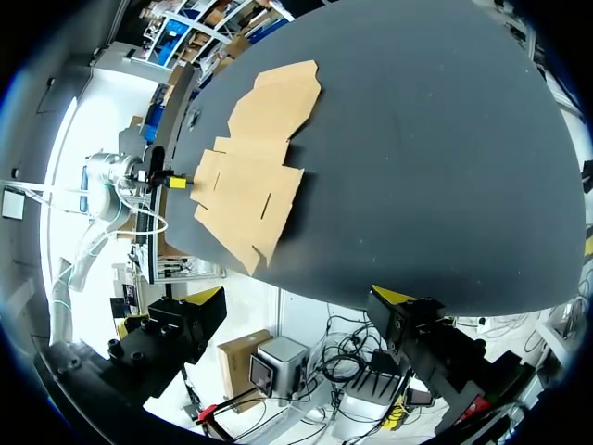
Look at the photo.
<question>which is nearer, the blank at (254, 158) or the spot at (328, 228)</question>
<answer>The spot at (328, 228)</answer>
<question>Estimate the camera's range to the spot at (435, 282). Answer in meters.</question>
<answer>0.156 meters</answer>
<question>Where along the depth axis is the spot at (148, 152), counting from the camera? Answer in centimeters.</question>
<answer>37.4 centimeters</answer>
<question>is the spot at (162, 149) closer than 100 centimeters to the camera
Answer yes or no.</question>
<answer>Yes</answer>
